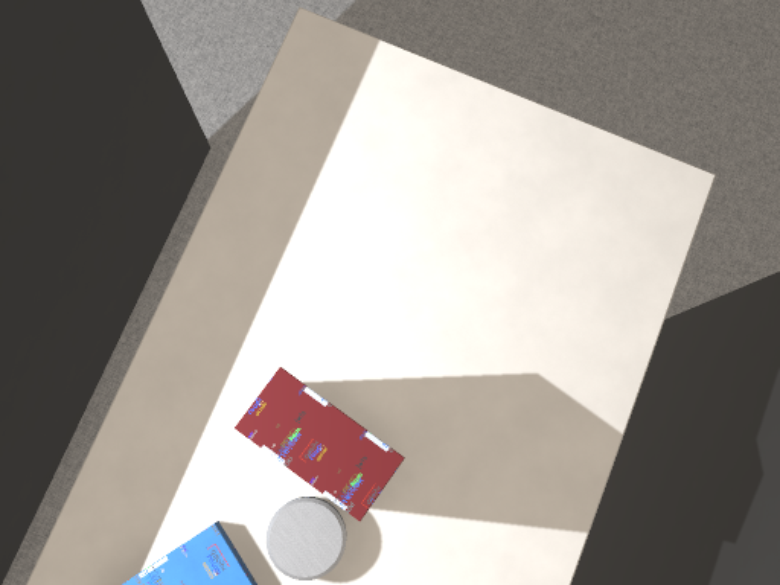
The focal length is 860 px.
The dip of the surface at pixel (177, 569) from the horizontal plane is 0°.
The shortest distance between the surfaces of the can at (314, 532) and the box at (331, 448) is 1.5 cm.
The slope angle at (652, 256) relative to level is 0°.
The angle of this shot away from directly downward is 11°.
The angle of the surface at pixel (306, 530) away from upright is 90°.
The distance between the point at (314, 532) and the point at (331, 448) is 18.0 cm.
